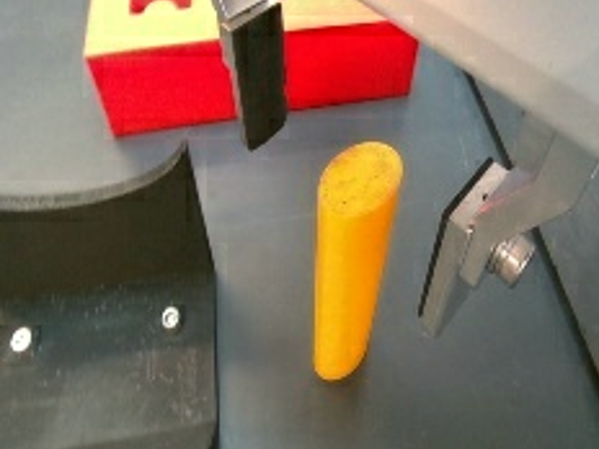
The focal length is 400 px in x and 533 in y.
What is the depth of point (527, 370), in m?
0.23
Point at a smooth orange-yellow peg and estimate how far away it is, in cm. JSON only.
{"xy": [360, 192], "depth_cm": 13.9}
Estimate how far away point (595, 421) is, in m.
0.21
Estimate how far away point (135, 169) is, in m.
0.28
